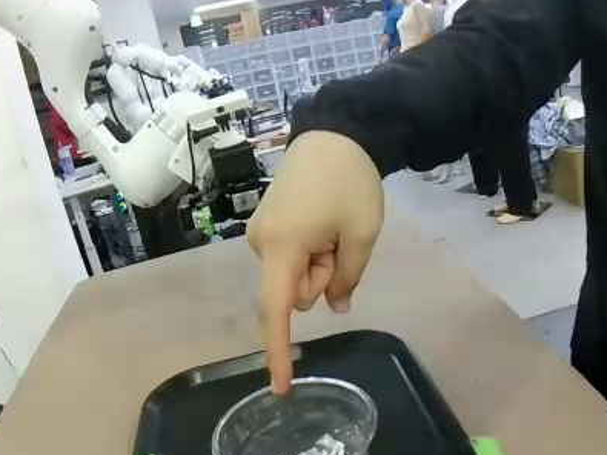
<question>Which one is more in the foreground, the spot at pixel (51, 431) or the spot at pixel (223, 338)? Format: JSON</question>
<answer>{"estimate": "spot at pixel (51, 431)"}</answer>
<question>What's the camera depth reading for the spot at pixel (139, 411) (centimeters)? Roughly is fine. Format: JSON</question>
<answer>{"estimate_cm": 51}</answer>
<question>Is the spot at pixel (205, 297) farther from the camera than the spot at pixel (552, 381)? Format: JSON</question>
<answer>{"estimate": true}</answer>
<question>What distance is the spot at pixel (92, 252) from the camera at (centimeters)? Roughly is fine. Format: JSON</question>
<answer>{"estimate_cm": 292}</answer>
<question>Estimate how far from the lens the spot at pixel (397, 314) is. (in centimeters) Roughly is fine. Format: JSON</question>
<answer>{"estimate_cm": 60}</answer>
